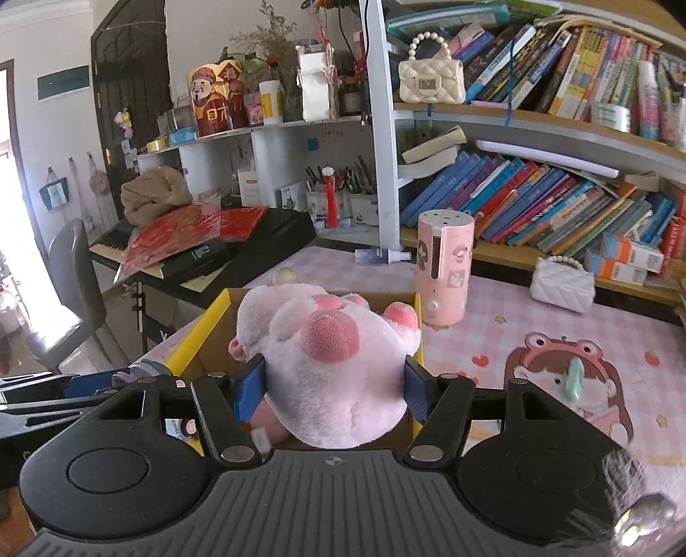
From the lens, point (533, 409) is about 7.1 cm away.
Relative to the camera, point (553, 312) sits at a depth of 46.0 cm.
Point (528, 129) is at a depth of 52.6 cm.
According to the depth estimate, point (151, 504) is 3.9 cm from the camera.
